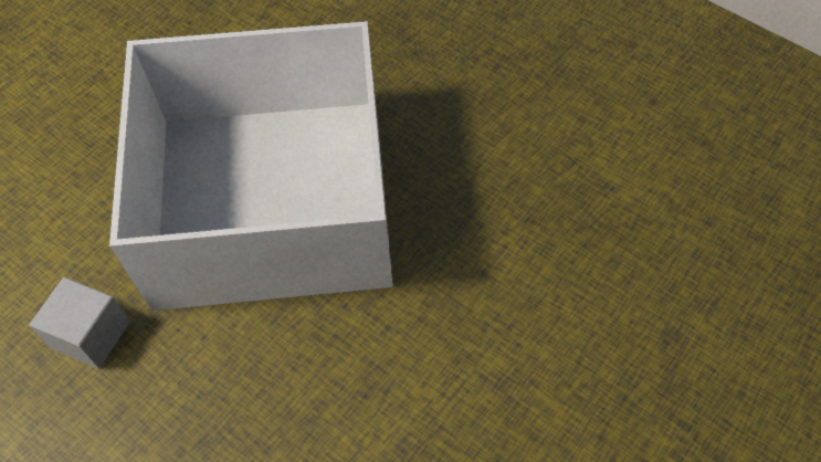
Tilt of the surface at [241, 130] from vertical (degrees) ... 90
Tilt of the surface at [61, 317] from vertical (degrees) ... 90
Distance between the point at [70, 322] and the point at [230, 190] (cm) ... 14
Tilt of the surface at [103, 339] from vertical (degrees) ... 0
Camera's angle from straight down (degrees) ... 32
